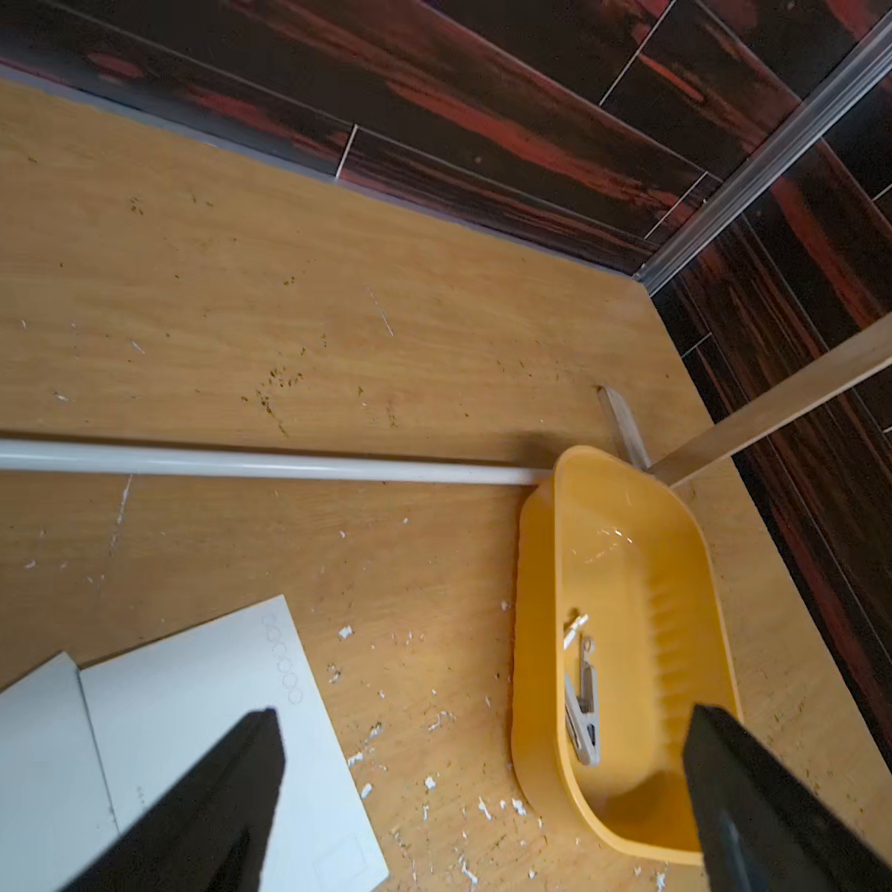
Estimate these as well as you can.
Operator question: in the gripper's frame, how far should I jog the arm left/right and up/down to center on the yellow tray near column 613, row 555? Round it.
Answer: right by 12 centimeters / down by 19 centimeters
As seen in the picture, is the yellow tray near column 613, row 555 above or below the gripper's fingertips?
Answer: above
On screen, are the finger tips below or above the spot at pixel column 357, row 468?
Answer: below
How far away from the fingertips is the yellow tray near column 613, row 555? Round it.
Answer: 37 centimeters
